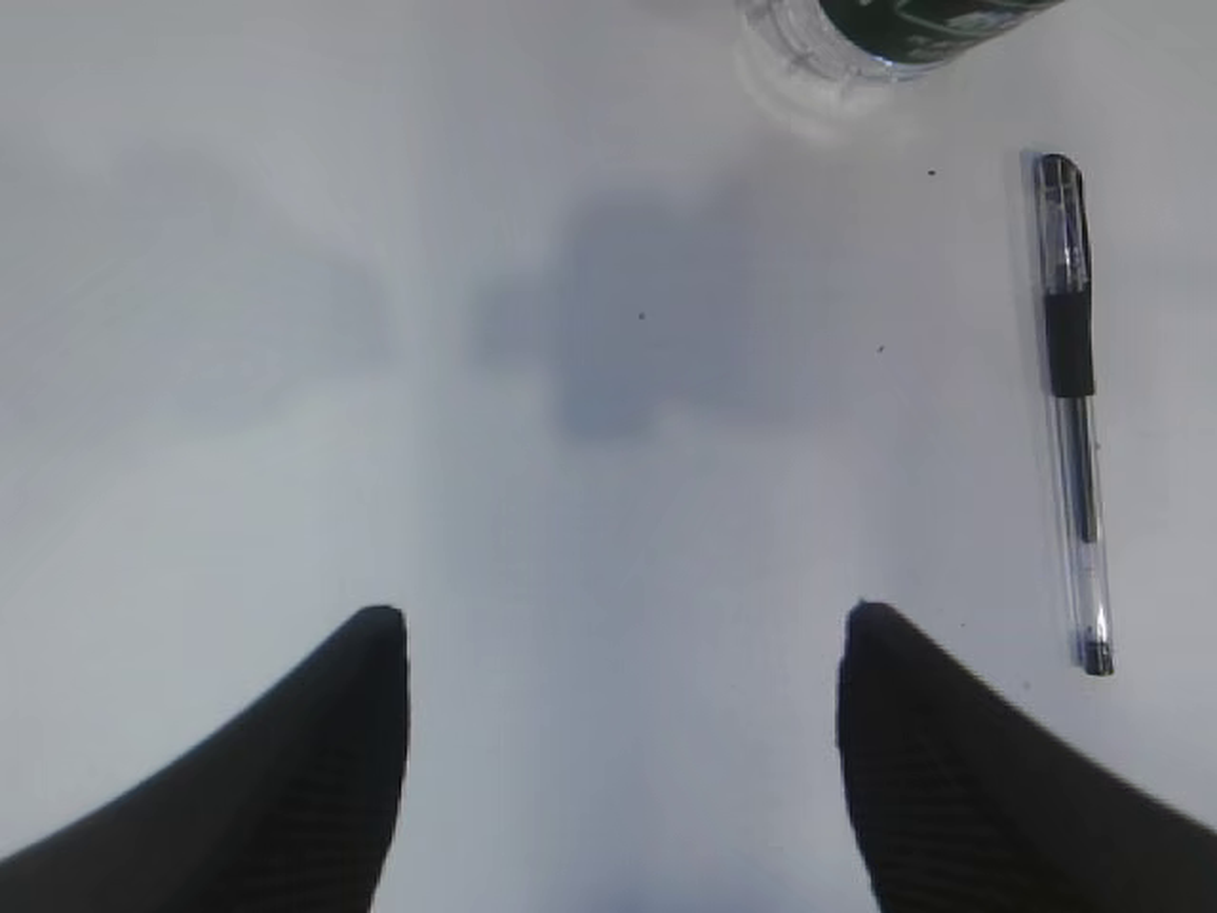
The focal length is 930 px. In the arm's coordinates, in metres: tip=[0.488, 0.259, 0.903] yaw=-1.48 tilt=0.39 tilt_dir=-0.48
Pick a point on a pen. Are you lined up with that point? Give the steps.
Pen: at (1058, 179)
Spot straight below the gripper: (512, 524)
Gap right in the picture: about 0.153 m
Gap up in the picture: about 0.097 m
Picture right, in the arm's axes = (cos(yaw), sin(yaw)) = (cos(-1.48), sin(-1.48)) = (0.091, -0.996)
Picture up, in the arm's axes = (-sin(yaw), cos(yaw)) = (0.996, 0.091)
Move = gap right * picture right + gap up * picture up = 0.153 * (0.091, -0.996) + 0.097 * (0.996, 0.091) = (0.111, -0.144) m
Target = tip + move = (0.488, 0.259) + (0.111, -0.144) = (0.599, 0.115) m
Length of the move = sqrt(0.111^2 + (-0.144)^2) = 0.182 m
Lined up (within 0.02 m)? 0.182 >= 0.02, so no
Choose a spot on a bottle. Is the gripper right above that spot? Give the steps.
Bottle: at (839, 38)
Spot straight below the gripper: (512, 524)
Gap right in the picture: about 0.075 m
Gap up in the picture: about 0.123 m
Picture right, in the arm's axes = (cos(yaw), sin(yaw)) = (cos(-1.48), sin(-1.48)) = (0.091, -0.996)
Picture up, in the arm's axes = (-sin(yaw), cos(yaw)) = (0.996, 0.091)
Move = gap right * picture right + gap up * picture up = 0.075 * (0.091, -0.996) + 0.123 * (0.996, 0.091) = (0.129, -0.064) m
Target = tip + move = (0.488, 0.259) + (0.129, -0.064) = (0.617, 0.195) m
Length of the move = sqrt(0.129^2 + (-0.064)^2) = 0.144 m
Lined up (within 0.02 m)? 0.144 >= 0.02, so no
